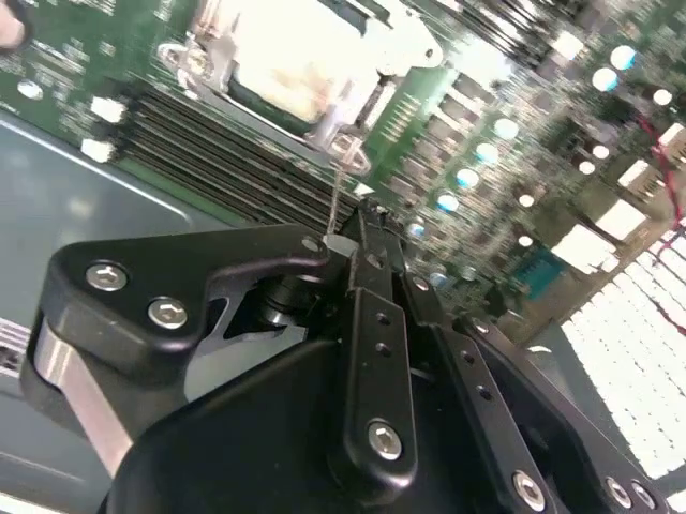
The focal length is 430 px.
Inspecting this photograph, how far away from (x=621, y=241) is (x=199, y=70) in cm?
19.6

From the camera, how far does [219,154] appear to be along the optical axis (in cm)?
20.1

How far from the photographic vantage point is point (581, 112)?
184 mm

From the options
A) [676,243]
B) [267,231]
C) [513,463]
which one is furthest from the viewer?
[676,243]

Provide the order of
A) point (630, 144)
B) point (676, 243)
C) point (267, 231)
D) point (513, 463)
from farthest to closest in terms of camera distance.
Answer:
point (630, 144), point (676, 243), point (267, 231), point (513, 463)

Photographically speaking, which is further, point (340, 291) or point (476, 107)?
point (476, 107)

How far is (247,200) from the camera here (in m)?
0.213

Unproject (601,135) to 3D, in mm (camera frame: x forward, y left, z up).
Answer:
(187, -116, 53)

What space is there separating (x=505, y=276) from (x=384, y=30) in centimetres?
13.9

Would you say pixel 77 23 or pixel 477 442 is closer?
pixel 477 442

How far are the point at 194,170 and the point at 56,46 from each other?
2.98 inches

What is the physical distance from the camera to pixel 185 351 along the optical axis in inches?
2.64

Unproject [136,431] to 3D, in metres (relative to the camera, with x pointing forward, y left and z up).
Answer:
(0.061, 0.029, -0.025)

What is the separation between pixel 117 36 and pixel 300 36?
0.261 ft

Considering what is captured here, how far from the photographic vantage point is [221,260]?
0.288ft

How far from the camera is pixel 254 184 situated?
0.682ft

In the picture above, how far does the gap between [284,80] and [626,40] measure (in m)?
0.139

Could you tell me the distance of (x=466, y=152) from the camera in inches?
7.68

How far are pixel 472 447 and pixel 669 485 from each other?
0.351 ft

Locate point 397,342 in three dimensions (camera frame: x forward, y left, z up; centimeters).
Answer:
(8.7, -1.1, -1.8)

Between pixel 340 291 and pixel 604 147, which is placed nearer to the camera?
pixel 340 291

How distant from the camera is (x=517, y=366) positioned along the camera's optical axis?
0.104 m

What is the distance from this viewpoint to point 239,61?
17.3cm
